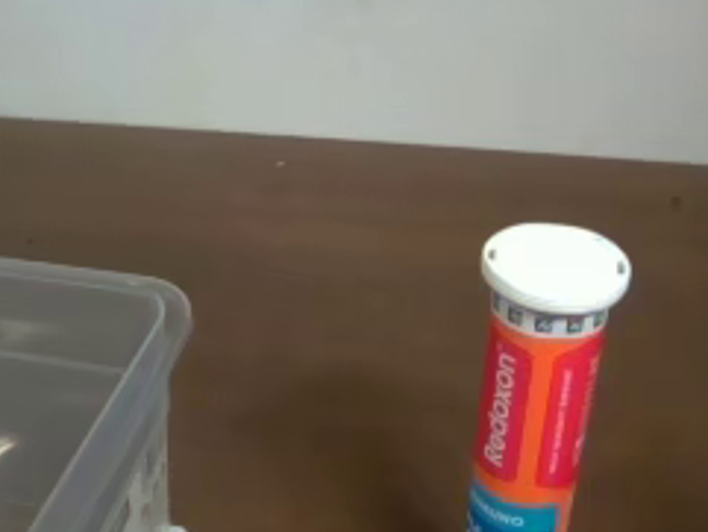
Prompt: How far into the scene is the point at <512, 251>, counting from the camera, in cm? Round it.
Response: Approx. 23 cm

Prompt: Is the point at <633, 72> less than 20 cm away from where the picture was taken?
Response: No

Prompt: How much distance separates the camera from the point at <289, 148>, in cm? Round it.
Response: Approx. 61 cm

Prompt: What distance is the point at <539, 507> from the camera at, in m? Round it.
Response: Approx. 0.25 m

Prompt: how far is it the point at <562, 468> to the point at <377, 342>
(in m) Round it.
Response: Approx. 0.19 m

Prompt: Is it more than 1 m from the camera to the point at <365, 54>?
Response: No

